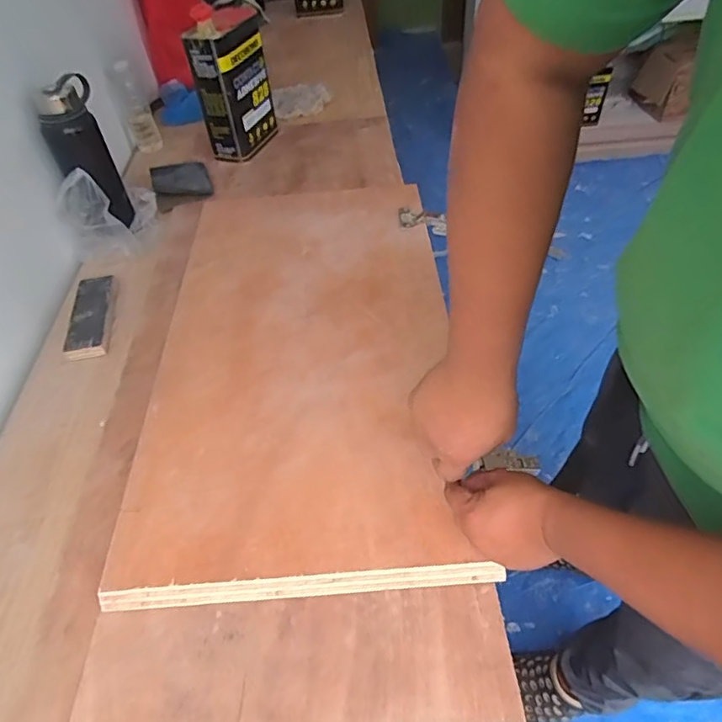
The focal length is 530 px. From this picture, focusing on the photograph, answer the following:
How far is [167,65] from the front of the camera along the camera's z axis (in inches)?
55.37

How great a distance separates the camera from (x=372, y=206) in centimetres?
96.1

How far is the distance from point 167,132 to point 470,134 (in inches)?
46.30

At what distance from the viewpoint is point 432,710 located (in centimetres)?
45.9

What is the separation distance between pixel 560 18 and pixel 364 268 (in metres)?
0.578

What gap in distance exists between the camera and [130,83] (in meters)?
1.146

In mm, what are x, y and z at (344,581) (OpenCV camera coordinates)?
(-16, 219, 526)

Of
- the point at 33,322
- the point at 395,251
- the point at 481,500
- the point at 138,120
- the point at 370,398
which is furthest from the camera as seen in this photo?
the point at 138,120

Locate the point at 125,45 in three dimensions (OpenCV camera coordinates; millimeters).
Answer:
(-549, -737, 1235)

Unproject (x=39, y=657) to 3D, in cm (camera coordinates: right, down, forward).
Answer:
(-30.9, 28.6, 51.0)

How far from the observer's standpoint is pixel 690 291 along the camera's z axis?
244 mm

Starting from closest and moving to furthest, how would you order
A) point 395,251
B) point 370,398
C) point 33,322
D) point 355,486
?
point 355,486 < point 370,398 < point 395,251 < point 33,322

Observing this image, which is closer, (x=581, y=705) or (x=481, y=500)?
(x=481, y=500)

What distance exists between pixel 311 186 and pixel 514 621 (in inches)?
37.57

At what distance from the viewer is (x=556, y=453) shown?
1.360m

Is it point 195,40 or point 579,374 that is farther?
point 579,374

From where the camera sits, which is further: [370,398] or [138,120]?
[138,120]

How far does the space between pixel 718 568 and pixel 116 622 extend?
20.36 inches

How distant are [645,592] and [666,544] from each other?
0.038 metres

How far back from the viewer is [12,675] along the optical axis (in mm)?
504

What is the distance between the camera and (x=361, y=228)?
0.919 m

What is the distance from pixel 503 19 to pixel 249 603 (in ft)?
1.731

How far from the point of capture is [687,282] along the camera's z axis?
0.246m
